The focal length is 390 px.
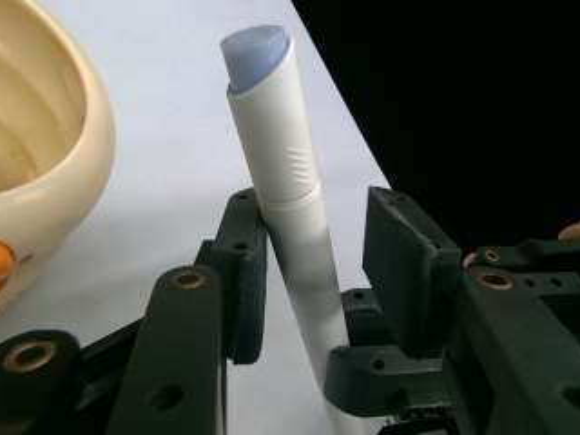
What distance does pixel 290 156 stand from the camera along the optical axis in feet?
0.27

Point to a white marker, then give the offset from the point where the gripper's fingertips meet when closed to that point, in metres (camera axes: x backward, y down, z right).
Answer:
(278, 136), offset (0.031, -0.019, -0.012)

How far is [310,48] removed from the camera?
47.3 centimetres

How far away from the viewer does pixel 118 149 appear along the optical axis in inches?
9.31

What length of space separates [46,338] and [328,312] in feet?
0.24

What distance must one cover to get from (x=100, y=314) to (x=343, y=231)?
22.6 cm

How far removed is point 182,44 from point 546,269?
296 millimetres

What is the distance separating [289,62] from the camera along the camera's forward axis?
0.09 metres

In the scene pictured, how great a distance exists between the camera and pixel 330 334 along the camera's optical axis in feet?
0.39

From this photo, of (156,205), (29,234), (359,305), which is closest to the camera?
(29,234)

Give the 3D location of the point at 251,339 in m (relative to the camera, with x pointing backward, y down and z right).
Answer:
(-0.080, 0.025, -0.008)

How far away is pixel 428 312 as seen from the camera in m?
0.08

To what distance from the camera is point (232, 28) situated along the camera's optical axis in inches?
14.80

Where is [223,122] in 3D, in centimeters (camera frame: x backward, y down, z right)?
(-31.2, -7.6, -5.3)

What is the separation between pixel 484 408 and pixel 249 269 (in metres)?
0.05

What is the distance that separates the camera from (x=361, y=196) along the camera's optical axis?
412 mm

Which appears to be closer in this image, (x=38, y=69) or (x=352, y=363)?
(x=352, y=363)
